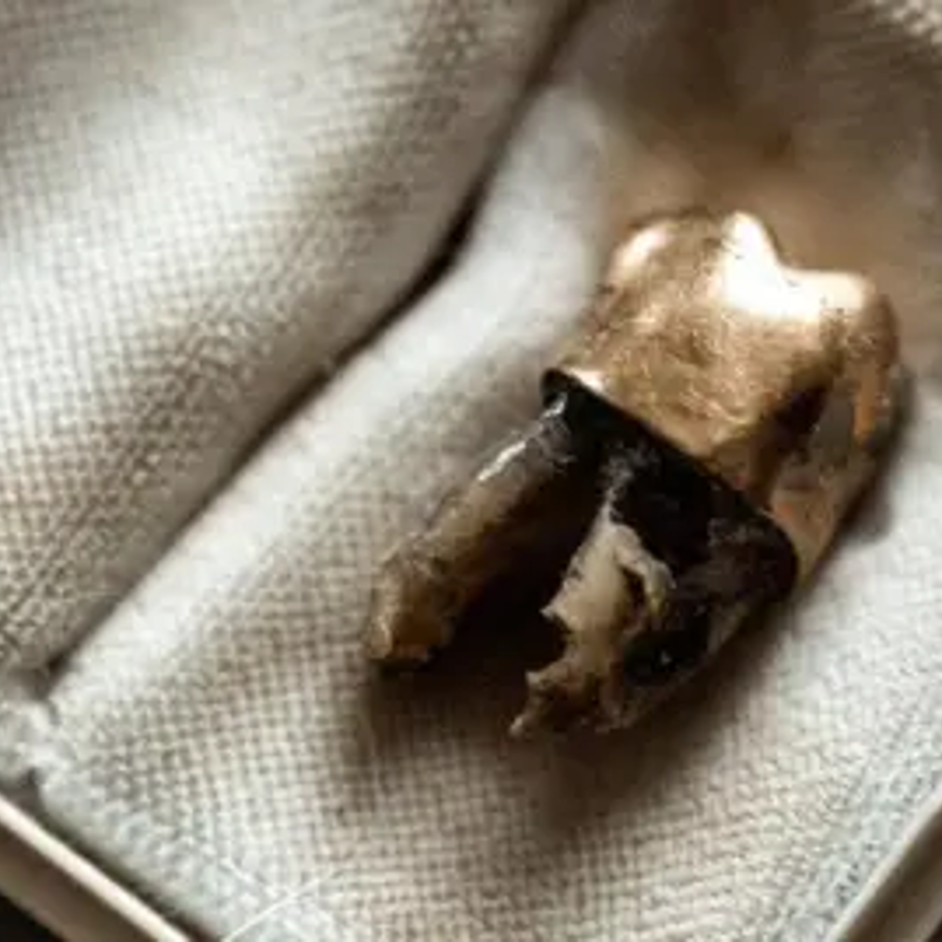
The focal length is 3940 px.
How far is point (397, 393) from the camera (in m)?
0.138
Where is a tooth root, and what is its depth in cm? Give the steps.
Location: (478, 541)
Edges: (369, 656), (576, 439)
Size in pixels = sqrt((576 - 369)^2 + (656 - 439)^2) = 300 px
Real size: about 1.0 cm
Distance = focal length * real size / size in pixels = 3940 * 1.0 / 300 = 13.1 cm
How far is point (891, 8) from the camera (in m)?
0.137
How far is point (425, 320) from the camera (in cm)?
14.1
